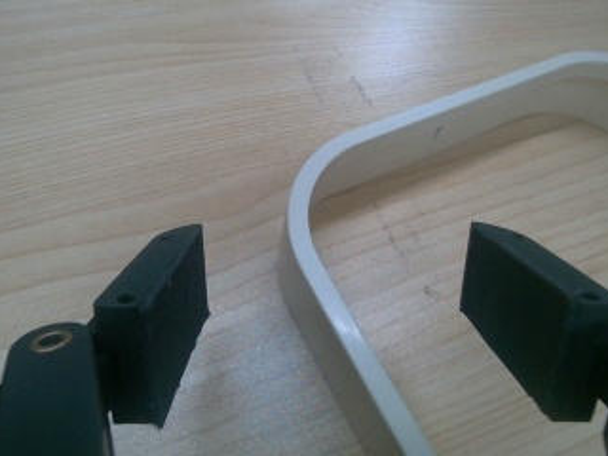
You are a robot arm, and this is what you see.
Which is further off, pixel (268, 382) or pixel (145, 308)?

Pixel (268, 382)

Which is further off, pixel (451, 90) or pixel (346, 329)?

Pixel (451, 90)

Which is further off, pixel (170, 31) or pixel (365, 145)?

Pixel (170, 31)

Checking: how far is pixel (599, 230) from my camera right now?

Around 16.5 cm

